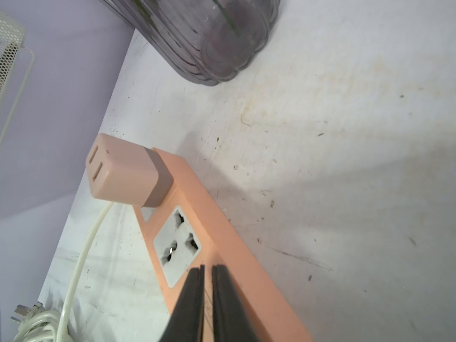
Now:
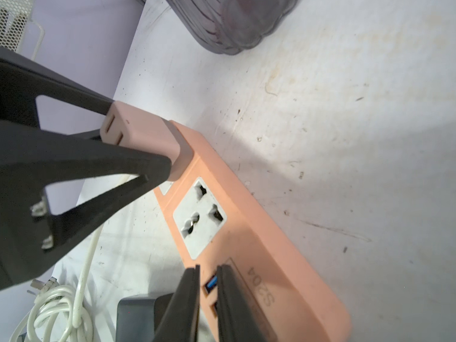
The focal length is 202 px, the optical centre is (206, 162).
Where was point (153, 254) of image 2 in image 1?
[138, 279]
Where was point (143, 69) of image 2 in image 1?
[132, 92]
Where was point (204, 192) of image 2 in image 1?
[182, 220]
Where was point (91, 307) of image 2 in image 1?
[76, 334]
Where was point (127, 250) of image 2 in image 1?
[113, 274]
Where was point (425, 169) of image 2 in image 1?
[375, 203]
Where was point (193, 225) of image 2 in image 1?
[172, 252]
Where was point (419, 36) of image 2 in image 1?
[367, 81]
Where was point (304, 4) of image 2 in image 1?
[273, 43]
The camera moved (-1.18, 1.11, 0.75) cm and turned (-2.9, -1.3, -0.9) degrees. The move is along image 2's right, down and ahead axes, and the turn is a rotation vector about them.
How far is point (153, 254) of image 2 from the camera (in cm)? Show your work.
Same point in image 1: (138, 279)
Lens distortion: small, but non-square pixels can throw off triangulation
Estimated depth ≈ 18.9 cm
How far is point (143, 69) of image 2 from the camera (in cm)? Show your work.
Same point in image 1: (132, 92)
Lens distortion: small, but non-square pixels can throw off triangulation
Estimated depth ≈ 30.2 cm
